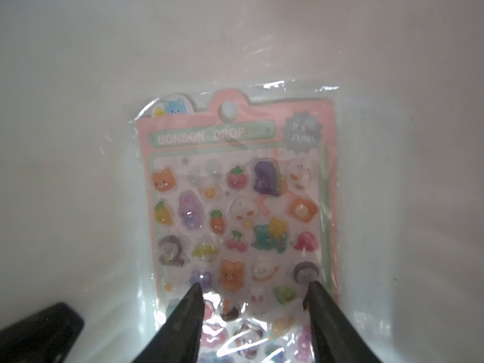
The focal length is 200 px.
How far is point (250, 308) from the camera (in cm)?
10.0
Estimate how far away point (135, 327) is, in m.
0.114
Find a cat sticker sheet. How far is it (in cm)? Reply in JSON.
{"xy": [242, 171], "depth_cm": 9.9}
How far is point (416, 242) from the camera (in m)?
0.093
